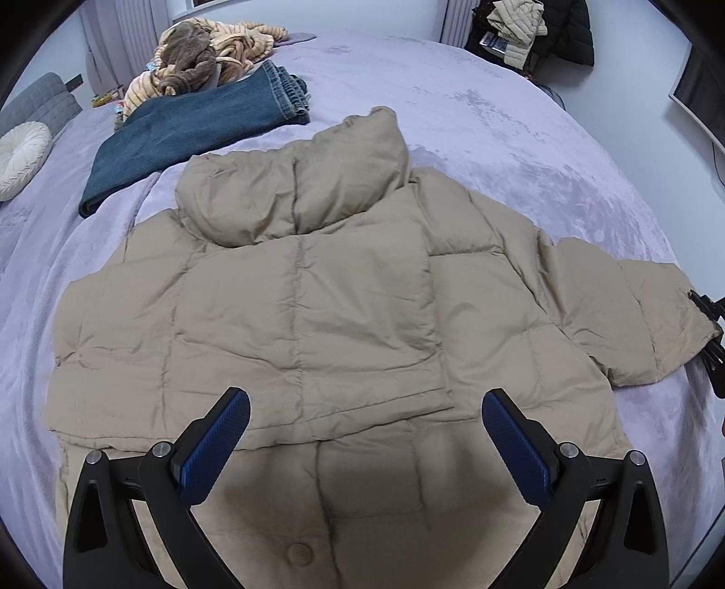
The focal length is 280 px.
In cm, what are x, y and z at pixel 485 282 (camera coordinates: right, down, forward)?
(9.2, -2.0, 19.9)

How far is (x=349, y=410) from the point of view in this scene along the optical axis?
0.17 meters

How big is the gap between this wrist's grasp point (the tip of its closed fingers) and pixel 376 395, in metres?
0.05

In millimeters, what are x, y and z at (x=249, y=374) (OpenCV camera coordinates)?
(-72, 40, 161)

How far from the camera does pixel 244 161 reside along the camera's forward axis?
232 millimetres

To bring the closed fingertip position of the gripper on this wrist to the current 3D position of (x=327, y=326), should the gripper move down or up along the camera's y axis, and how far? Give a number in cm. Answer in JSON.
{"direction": "up", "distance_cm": 2.4}

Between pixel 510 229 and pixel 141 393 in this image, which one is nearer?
pixel 141 393

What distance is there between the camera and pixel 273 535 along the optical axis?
0.12m

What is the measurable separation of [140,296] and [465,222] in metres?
0.28

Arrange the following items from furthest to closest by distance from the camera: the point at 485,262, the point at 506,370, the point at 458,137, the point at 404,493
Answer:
the point at 458,137 > the point at 485,262 > the point at 506,370 > the point at 404,493

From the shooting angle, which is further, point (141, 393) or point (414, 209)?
point (414, 209)

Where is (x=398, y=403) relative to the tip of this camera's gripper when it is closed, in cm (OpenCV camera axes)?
(2.2, 2.5, 4.0)

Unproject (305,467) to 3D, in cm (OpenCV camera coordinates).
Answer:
(-3.5, 9.3, 14.3)

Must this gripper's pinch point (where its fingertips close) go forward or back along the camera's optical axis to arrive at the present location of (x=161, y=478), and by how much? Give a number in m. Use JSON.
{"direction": "back", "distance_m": 0.081}

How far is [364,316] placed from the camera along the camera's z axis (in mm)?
181

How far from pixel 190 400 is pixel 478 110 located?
0.63 m

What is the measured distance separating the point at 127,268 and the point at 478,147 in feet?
1.51

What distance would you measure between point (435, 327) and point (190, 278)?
18.9cm

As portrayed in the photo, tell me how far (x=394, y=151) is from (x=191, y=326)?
8.47 inches

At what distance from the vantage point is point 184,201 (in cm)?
21.3

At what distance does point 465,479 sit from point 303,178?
0.26m

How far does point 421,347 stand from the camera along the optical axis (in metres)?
0.19

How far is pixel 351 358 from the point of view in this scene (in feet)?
0.59

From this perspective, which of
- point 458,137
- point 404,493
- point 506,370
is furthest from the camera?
point 458,137

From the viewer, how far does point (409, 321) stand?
7.22 inches

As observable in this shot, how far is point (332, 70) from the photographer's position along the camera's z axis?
1.584 feet

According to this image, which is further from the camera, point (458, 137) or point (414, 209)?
point (458, 137)
